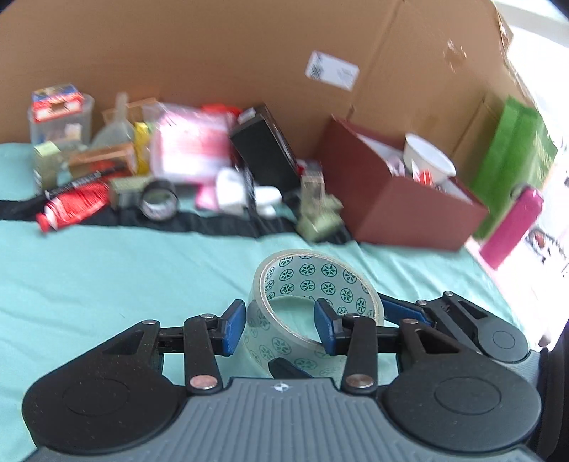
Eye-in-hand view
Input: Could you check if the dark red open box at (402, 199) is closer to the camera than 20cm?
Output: No.
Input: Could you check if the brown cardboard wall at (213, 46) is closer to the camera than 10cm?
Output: No.
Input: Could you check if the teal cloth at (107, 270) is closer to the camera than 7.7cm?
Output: No.
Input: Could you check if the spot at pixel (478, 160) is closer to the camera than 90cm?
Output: Yes.
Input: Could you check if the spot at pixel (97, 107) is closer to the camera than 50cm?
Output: Yes.
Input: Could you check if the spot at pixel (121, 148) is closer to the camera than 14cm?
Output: No.
